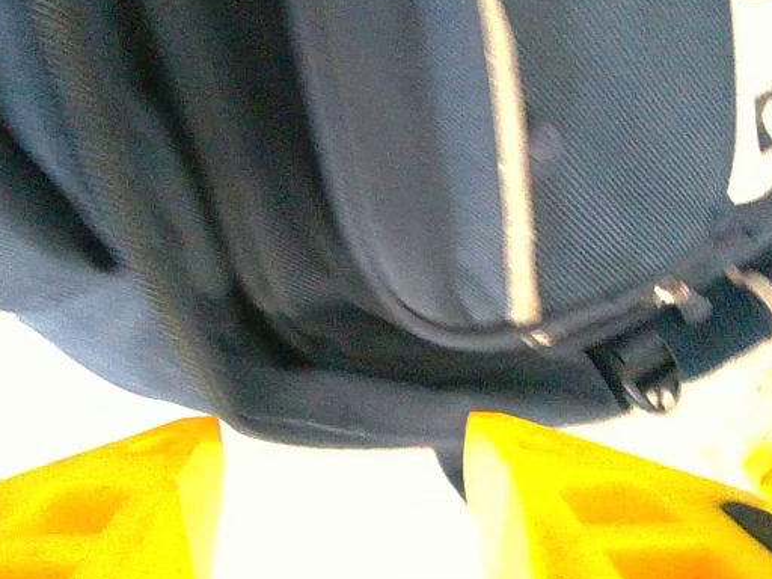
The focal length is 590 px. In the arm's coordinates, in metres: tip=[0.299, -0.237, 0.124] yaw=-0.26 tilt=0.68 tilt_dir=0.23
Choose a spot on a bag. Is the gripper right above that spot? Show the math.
Bag: at (341, 156)
Where the gripper would land: (232, 369)
Gap right in the image ≈ 0.028 m
Gap up in the image ≈ 0.045 m
Image right, in the arm's axes = (cos(yaw), sin(yaw)) = (cos(-0.26), sin(-0.26)) = (0.966, -0.257)
Image up, in the arm's axes = (-sin(yaw), cos(yaw)) = (0.257, 0.966)
Move = gap right · image right + gap up · image up = 0.028 · (0.966, -0.257) + 0.045 · (0.257, 0.966) = (0.039, 0.036) m
Target = tip + move = (0.299, -0.237) + (0.039, 0.036) = (0.338, -0.201) m
Distance to move = √(0.039² + 0.036²) = 0.053 m
Lined up (within 0.02 m)? 0.053 ≥ 0.02, so no
